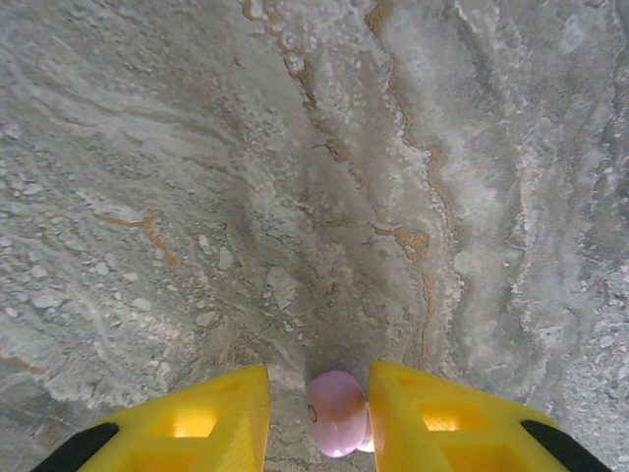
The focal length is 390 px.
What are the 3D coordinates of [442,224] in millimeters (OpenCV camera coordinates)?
(31, -3, 94)

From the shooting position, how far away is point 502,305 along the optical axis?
0.102 meters

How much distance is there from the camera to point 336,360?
0.103 m

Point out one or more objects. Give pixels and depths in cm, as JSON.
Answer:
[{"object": "pale pink earbud", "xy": [335, 413], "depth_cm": 9.3}]

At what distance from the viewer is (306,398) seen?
0.105 meters

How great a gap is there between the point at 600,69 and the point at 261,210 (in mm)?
83

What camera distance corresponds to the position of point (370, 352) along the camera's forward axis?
103 mm

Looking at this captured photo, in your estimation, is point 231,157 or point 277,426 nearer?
point 231,157

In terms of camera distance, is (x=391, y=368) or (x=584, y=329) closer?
(x=391, y=368)

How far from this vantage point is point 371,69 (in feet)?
0.270

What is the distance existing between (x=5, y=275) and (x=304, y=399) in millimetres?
81

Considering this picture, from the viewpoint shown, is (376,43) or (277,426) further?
(277,426)

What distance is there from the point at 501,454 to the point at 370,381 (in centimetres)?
3.6

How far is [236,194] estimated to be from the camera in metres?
0.088

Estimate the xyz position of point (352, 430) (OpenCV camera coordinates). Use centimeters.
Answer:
(0.9, 4.7, 9.3)

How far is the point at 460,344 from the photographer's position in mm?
104

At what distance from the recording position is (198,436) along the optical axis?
0.073m

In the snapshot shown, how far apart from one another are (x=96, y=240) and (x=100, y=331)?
2.4 centimetres
